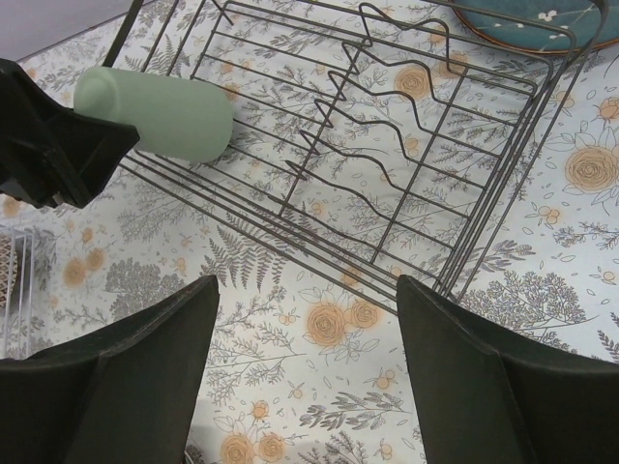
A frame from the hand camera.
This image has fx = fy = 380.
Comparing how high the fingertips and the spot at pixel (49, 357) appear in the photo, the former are higher.
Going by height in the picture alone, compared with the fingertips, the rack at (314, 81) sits higher.
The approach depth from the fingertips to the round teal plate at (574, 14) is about 287 millimetres.
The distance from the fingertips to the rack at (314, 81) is 341 millimetres.
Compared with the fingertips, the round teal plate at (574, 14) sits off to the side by 236 millimetres to the right.
